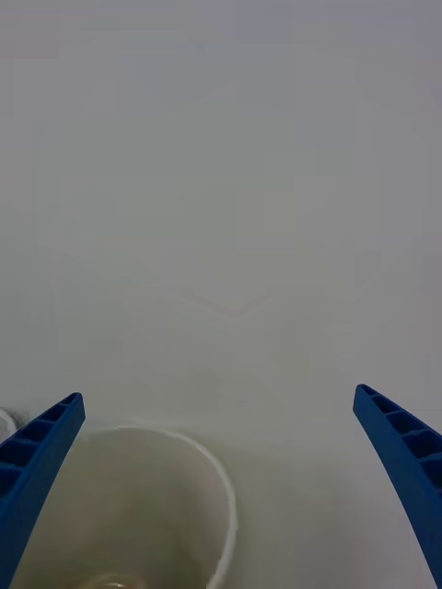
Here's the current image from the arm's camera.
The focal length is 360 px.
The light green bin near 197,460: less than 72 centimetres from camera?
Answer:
Yes.
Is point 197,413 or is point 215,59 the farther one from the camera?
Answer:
Point 197,413.
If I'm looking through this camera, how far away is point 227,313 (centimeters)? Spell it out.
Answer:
Thirty-two centimetres.
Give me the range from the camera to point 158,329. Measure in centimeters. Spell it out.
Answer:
Thirty-three centimetres.
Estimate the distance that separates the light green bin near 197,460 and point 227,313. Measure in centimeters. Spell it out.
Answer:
Fourteen centimetres.
